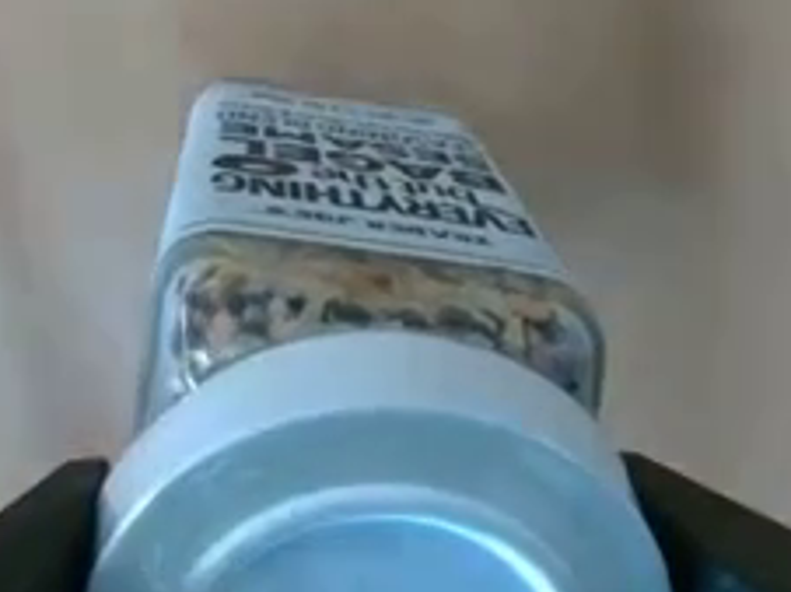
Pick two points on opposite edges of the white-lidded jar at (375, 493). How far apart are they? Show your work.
Real size ≈ 3.9 cm
Edge pixels: (124, 453), (653, 538)
Apparent size = √((653 - 124)² + (538 - 453)²) = 536 px
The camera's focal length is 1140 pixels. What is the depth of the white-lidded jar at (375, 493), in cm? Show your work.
Distance = focal length · real size / apparent size = 1140 · 3.9 / 536 = 8.3 cm
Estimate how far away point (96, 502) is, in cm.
9.4
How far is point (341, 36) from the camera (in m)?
0.182
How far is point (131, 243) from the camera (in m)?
0.198
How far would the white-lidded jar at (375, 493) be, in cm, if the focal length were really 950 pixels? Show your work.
Distance = focal length · real size / apparent size = 950 · 3.9 / 536 = 6.9 cm
